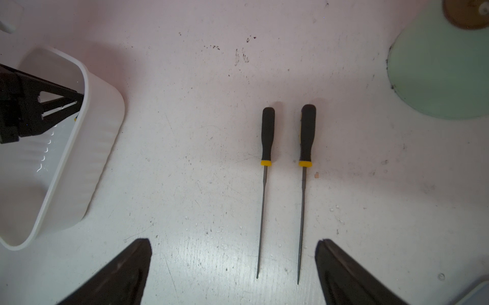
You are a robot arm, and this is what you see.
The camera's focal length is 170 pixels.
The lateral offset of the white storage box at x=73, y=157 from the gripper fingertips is 21 cm left.
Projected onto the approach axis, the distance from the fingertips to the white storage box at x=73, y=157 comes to 13 cm.
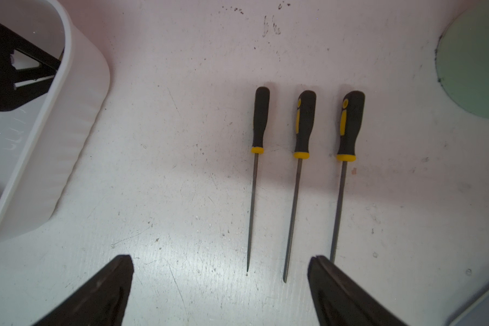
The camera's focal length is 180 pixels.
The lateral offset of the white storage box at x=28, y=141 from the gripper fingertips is 17 cm left.
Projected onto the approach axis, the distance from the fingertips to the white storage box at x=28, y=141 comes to 9 cm.
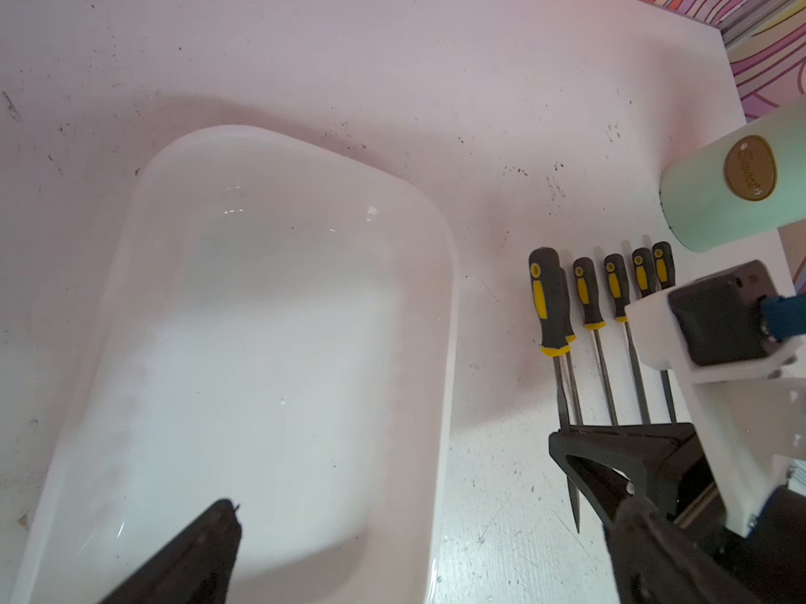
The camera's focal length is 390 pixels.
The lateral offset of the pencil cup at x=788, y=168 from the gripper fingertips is 32 cm right.
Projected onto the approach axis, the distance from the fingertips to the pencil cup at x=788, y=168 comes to 29 cm.
